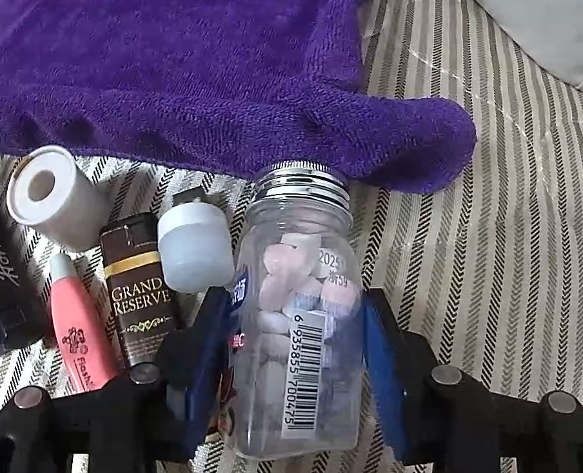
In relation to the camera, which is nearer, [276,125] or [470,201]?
[276,125]

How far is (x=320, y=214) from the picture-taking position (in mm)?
108

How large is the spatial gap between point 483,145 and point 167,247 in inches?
5.09

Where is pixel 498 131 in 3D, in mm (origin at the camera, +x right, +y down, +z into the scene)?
(91, -44, 152)

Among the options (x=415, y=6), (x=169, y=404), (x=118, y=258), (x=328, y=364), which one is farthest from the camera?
(x=415, y=6)

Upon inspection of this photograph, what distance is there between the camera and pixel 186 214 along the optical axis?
0.390 ft

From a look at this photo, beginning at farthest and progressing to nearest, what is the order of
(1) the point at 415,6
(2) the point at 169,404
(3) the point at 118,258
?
1. (1) the point at 415,6
2. (3) the point at 118,258
3. (2) the point at 169,404

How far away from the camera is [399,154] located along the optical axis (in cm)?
11.2

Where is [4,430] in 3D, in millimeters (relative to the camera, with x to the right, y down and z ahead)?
(-55, 39, 55)

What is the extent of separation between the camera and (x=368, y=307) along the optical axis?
10.6cm

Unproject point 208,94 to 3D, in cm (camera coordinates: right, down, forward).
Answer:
(-3.5, -5.8, 15.4)

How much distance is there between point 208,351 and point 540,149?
158mm

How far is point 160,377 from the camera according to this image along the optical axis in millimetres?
76

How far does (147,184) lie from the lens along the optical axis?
144 mm

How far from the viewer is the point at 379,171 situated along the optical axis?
119mm

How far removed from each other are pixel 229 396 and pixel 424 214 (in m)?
0.09

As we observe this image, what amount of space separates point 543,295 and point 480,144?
6.8 centimetres

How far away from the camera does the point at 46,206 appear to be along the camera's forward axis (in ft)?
0.36

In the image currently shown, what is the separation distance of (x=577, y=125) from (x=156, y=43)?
0.701 ft

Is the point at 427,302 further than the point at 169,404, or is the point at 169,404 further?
the point at 427,302

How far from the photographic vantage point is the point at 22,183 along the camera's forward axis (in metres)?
0.11

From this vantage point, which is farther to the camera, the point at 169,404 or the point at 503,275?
the point at 503,275
